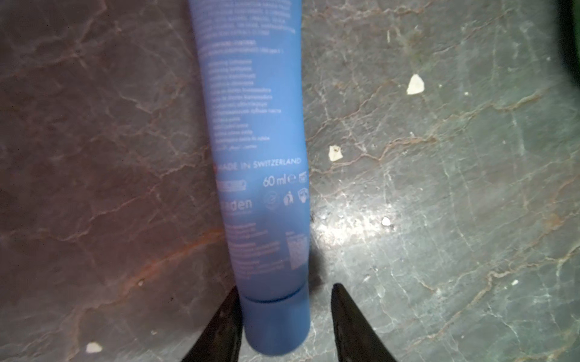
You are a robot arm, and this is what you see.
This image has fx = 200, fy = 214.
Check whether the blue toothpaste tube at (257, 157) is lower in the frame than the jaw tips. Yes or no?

No.

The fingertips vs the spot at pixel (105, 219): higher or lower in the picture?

Lower.

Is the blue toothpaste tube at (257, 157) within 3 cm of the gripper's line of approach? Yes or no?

No.

